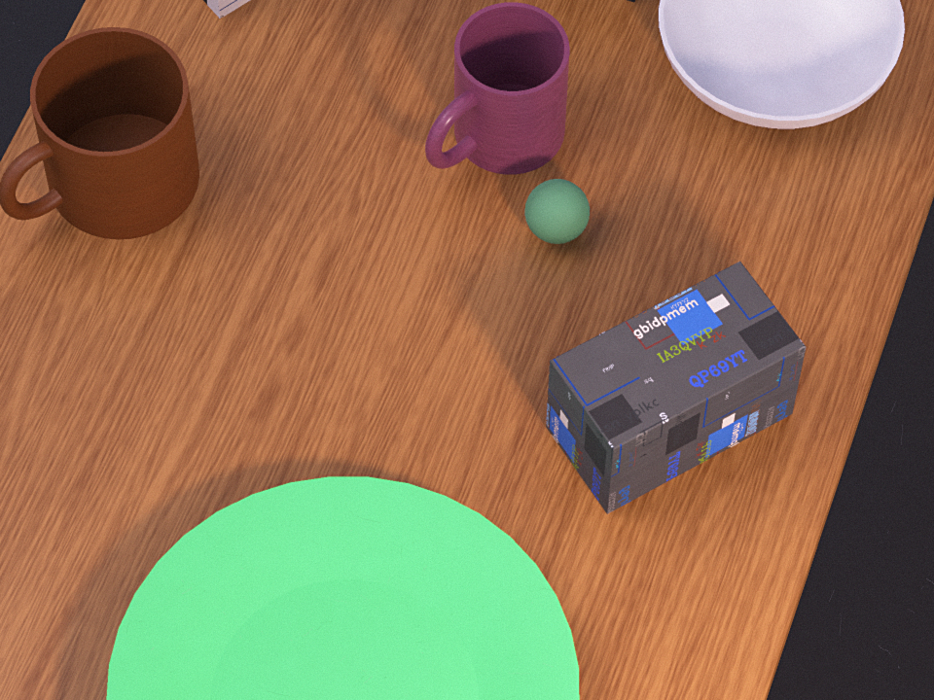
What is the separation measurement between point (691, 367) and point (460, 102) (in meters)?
0.22

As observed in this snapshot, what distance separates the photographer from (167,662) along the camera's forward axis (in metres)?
1.61

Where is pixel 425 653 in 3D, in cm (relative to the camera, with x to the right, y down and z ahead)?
(-2.3, 16.7, 162.7)

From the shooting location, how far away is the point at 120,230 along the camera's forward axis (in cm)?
175.9

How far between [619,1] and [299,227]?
0.847ft

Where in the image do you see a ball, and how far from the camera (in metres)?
(556,211), 1.736 metres

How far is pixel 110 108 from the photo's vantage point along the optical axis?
70.90 inches

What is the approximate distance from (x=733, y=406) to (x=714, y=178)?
0.19 m

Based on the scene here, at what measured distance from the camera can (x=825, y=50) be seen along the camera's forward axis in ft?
6.02

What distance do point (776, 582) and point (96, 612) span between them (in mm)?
378

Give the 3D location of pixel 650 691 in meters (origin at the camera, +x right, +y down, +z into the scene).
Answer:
(0.100, 0.187, 1.620)

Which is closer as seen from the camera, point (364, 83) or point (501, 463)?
point (501, 463)

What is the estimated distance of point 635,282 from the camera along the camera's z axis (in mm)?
1753

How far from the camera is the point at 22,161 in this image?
1.70 meters

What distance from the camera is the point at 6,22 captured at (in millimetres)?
2933

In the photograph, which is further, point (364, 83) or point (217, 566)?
point (364, 83)

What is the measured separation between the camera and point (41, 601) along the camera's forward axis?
1646 mm
